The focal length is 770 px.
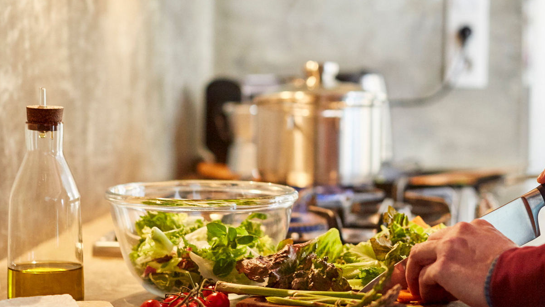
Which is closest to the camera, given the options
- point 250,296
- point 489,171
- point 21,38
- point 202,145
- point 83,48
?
point 250,296

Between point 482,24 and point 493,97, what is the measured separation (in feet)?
0.84

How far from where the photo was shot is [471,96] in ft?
8.74

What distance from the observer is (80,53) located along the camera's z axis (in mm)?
1690

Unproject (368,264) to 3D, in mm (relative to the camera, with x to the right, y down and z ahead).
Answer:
(136, 156, 1075)

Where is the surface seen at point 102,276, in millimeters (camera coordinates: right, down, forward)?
(-277, 201, 1268)

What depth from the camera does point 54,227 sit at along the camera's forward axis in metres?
1.02

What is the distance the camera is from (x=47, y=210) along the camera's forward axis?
1.04 metres

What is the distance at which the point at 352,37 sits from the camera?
8.91 ft

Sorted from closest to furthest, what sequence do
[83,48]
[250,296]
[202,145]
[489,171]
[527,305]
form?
1. [527,305]
2. [250,296]
3. [83,48]
4. [489,171]
5. [202,145]

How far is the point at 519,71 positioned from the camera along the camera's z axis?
261cm

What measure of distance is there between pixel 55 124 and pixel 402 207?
940 millimetres

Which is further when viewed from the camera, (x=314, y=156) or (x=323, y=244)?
(x=314, y=156)

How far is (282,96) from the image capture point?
74.8 inches

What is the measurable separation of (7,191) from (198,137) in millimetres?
1318

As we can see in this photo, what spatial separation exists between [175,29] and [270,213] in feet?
4.57

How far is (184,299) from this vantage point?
0.94 m

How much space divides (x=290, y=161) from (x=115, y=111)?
447mm

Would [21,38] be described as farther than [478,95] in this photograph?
No

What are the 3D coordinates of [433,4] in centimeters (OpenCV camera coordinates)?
(57, -52, 266)

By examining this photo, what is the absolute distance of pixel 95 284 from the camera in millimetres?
1210

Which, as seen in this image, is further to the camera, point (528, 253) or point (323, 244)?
point (323, 244)

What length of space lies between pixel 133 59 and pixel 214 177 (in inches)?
19.9
